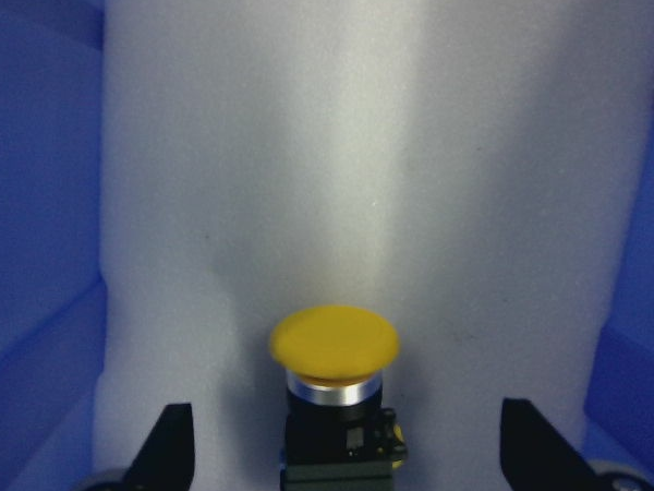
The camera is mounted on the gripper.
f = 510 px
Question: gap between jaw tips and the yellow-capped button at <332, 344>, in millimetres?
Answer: Roughly 25 millimetres

